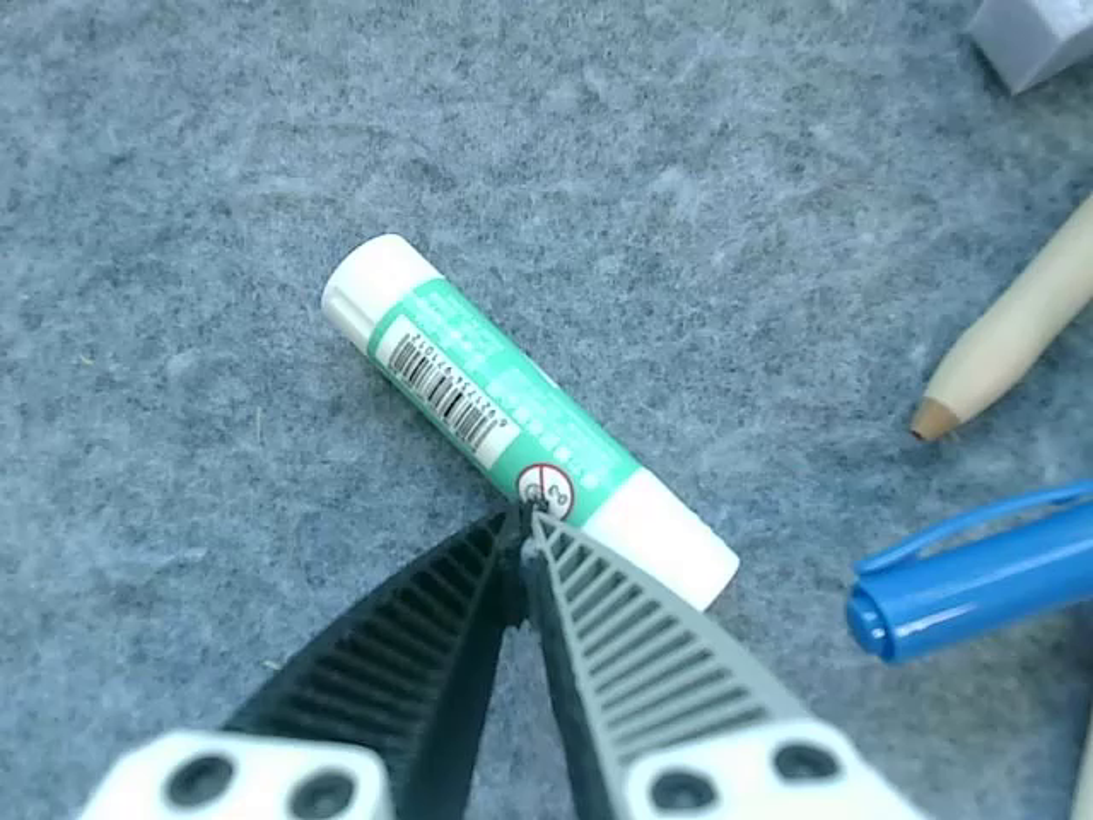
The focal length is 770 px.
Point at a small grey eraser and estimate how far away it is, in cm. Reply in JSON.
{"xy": [1034, 38], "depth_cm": 15.1}
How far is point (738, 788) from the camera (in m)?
0.07
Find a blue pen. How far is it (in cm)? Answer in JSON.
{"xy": [912, 605], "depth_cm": 11.5}
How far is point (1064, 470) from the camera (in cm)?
14.5
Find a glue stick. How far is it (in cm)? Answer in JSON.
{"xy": [499, 409], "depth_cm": 14.1}
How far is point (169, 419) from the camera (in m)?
0.16
